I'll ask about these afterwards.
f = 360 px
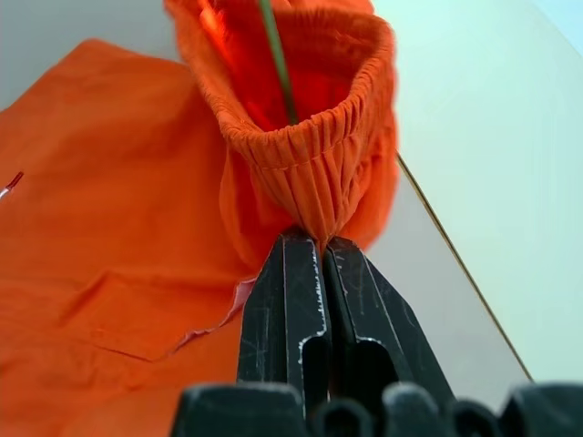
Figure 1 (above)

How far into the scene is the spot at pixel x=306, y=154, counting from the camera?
73 mm
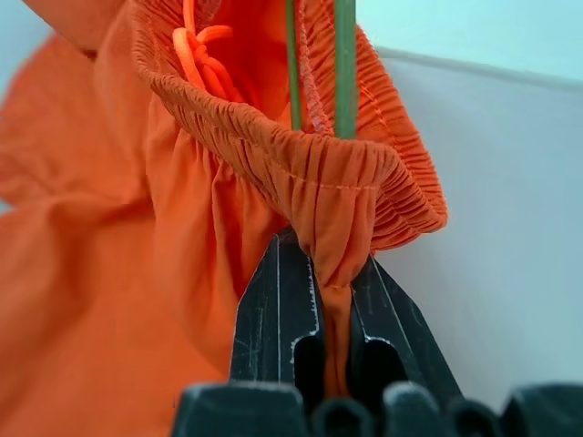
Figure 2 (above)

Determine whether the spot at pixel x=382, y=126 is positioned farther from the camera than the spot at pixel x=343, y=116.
yes
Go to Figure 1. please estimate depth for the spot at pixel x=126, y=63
242 mm
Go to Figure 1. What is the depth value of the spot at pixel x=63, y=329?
176 mm
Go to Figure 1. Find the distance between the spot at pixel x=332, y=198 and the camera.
81 mm
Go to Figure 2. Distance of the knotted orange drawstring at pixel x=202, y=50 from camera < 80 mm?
no
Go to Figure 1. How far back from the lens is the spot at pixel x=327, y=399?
63 mm
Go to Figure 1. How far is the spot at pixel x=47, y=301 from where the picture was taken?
179 mm
